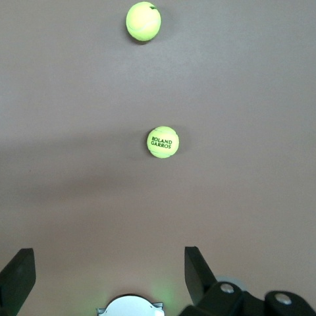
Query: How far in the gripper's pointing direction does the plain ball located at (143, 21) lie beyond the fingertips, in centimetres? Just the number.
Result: 34.8
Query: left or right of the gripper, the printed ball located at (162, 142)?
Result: right
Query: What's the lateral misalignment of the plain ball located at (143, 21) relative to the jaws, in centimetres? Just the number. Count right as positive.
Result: +4.6
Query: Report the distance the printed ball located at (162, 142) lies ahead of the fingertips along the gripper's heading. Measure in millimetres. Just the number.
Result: 372
